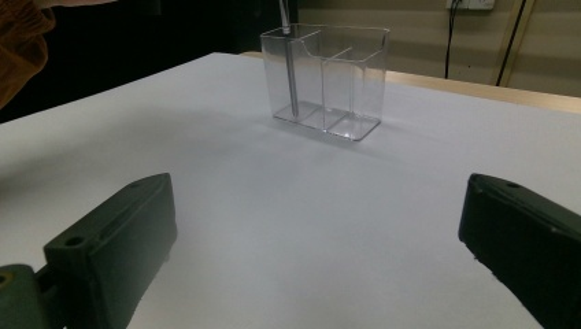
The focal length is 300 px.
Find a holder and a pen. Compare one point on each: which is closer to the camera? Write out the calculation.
Holder: at (350, 76), depth ≈ 27.7 cm
Pen: at (293, 82), depth ≈ 32.7 cm
Compare the depths: 27.7 < 32.7
Answer: holder
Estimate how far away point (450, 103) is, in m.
0.36
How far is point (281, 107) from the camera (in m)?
0.36
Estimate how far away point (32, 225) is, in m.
0.26
